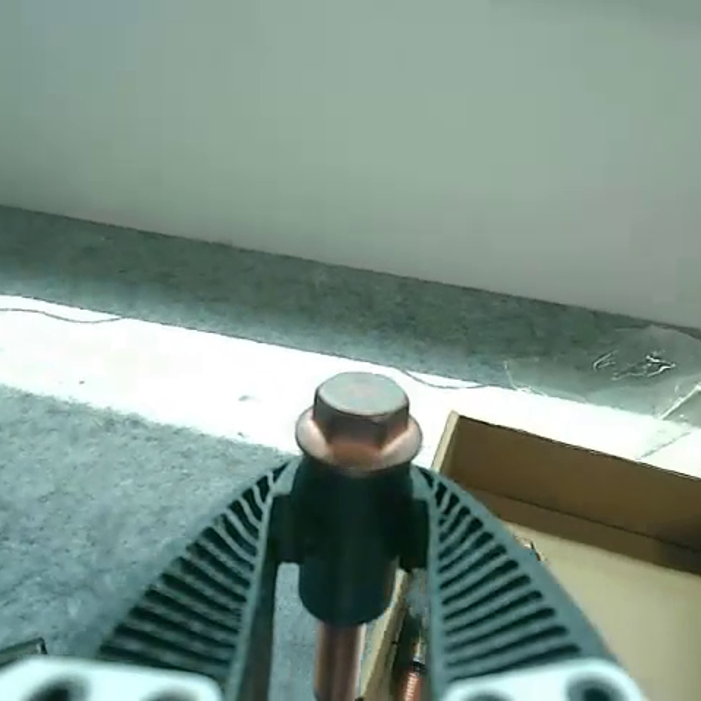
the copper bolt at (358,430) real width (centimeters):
1.9
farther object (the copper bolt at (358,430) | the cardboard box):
cardboard box
